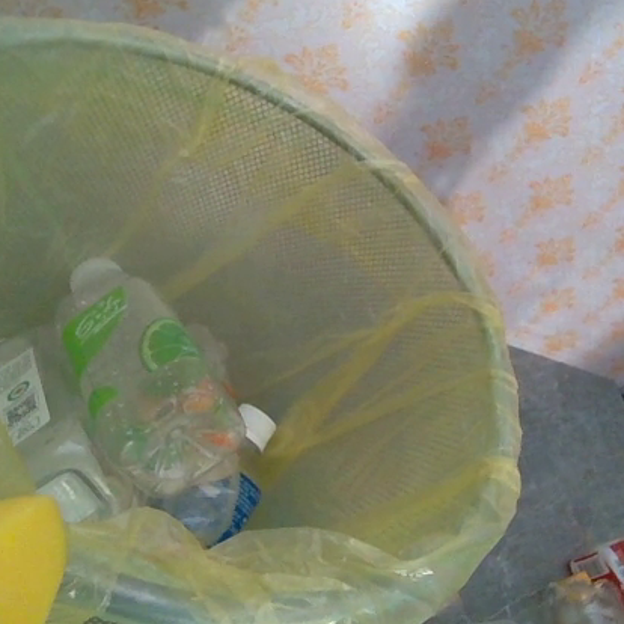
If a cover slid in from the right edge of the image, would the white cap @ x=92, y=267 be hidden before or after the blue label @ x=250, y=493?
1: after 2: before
1
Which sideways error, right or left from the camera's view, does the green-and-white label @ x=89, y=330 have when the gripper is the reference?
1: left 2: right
1
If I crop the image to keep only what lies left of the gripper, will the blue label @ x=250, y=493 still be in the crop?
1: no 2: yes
2
